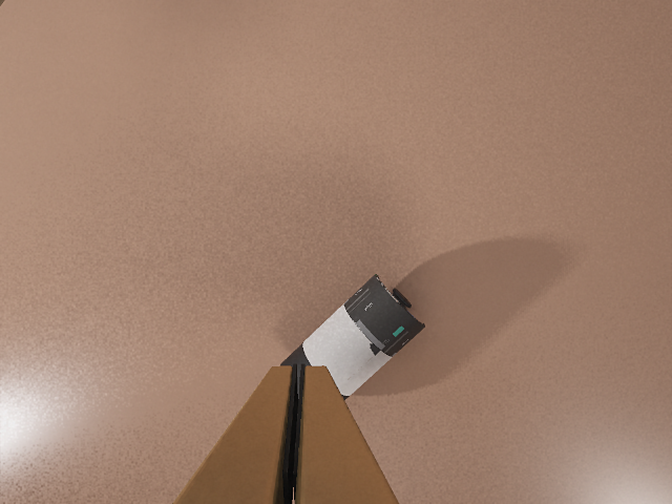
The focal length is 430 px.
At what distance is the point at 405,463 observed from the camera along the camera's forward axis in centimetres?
16.2

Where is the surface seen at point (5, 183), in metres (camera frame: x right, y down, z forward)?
(-0.170, -0.035, 0.219)

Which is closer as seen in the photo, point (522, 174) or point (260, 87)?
point (522, 174)

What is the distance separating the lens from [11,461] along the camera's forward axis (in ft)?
0.675

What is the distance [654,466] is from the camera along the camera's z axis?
143 millimetres

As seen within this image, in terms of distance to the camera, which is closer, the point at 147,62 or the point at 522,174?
the point at 522,174

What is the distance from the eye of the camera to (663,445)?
14.3 cm

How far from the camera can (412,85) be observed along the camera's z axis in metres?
0.172

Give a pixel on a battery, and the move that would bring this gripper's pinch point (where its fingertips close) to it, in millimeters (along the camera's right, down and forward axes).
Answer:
(360, 336), offset (17, -6, 36)

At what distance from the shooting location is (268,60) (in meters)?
0.188

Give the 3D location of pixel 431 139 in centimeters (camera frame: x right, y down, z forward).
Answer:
(3.8, -4.5, 16.9)

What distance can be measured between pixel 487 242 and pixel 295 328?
8.4cm

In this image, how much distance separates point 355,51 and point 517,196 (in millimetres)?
89

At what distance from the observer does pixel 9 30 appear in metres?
0.226

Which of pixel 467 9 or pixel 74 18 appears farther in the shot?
pixel 74 18

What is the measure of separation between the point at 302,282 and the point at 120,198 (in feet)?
0.326

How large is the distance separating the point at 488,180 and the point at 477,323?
0.180 feet

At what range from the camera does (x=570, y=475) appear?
0.487ft
